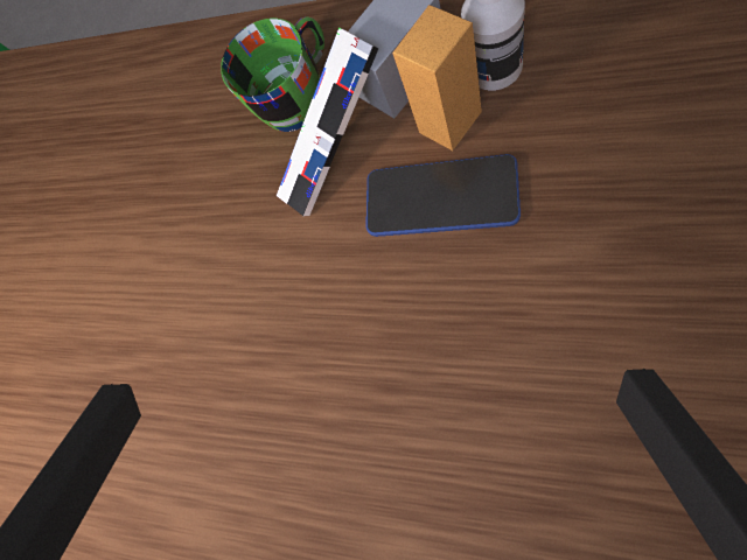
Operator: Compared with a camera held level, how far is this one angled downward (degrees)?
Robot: 69
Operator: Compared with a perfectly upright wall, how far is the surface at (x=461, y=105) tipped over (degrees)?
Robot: 0
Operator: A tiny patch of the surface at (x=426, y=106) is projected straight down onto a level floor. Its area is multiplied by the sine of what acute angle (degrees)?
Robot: 0
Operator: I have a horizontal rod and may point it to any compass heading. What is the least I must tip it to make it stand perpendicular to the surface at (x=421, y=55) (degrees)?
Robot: 90
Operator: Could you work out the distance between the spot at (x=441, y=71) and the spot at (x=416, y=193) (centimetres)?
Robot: 12.3
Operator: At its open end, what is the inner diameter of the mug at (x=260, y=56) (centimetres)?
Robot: 8.8
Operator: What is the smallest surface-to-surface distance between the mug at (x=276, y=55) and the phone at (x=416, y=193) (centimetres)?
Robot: 10.0
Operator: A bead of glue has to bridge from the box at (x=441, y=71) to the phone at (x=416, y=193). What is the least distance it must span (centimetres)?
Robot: 1.3
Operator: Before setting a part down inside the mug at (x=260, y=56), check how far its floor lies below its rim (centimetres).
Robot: 7.0
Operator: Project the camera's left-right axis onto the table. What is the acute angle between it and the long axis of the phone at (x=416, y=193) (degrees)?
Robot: 1
